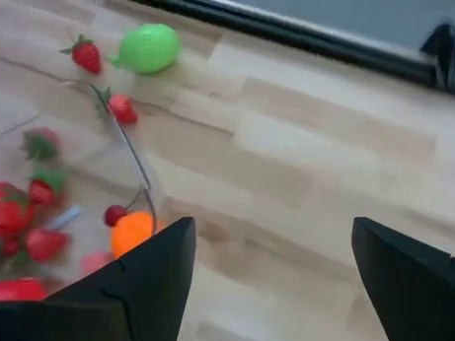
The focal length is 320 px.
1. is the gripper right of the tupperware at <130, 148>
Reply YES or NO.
YES
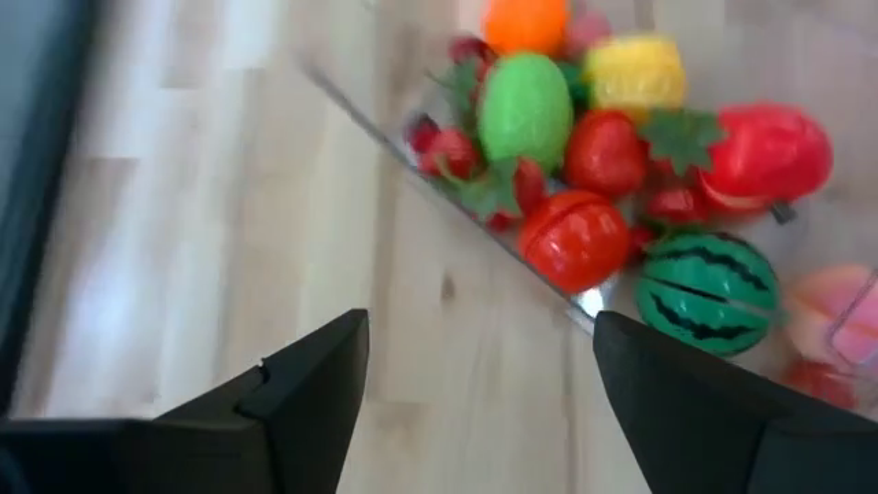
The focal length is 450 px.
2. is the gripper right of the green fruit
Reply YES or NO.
NO
